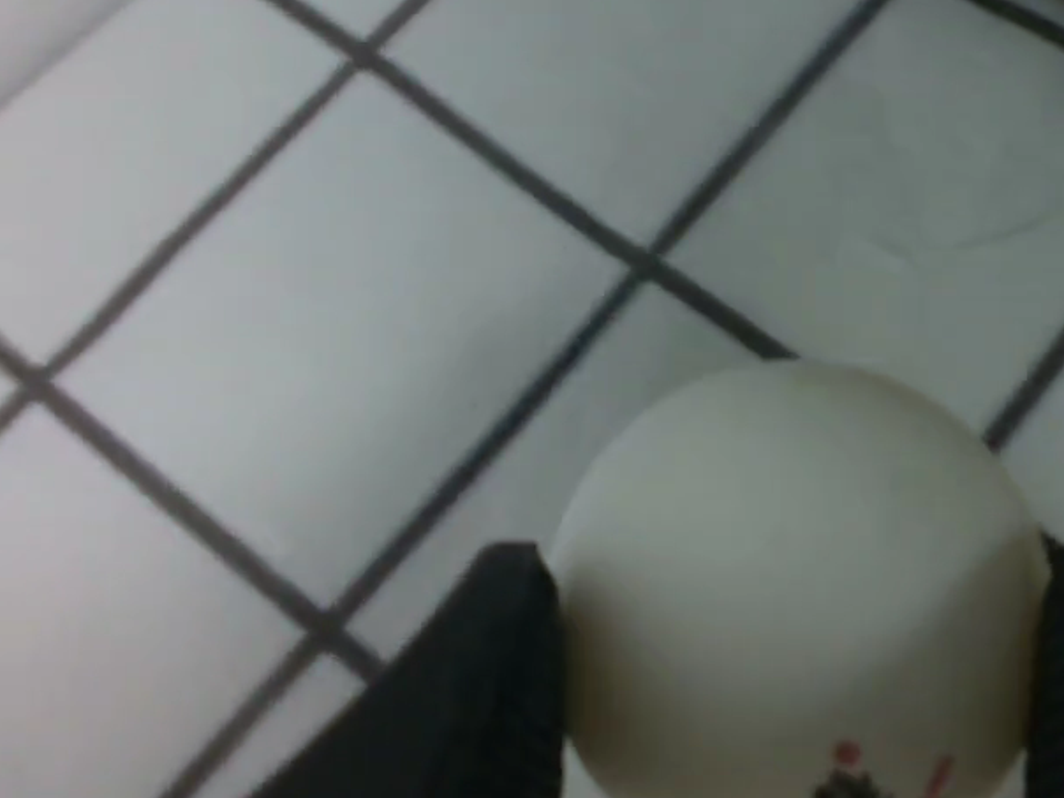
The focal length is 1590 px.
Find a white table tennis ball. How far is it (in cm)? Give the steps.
Location: (786, 659)
Edge pixels: (570, 646), (1038, 596)
Span in the image = √((1038 - 570)² + (646 - 596)²) = 471 px
Physical span ≈ 3.4 cm
Distance from the camera = focal length × physical span / span in the image = 1590 × 3.4 / 471 = 11.5 cm
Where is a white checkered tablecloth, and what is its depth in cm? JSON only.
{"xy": [337, 325], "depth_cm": 16.3}
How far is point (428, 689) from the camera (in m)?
0.094
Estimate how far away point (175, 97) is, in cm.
17.6
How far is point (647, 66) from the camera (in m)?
0.174
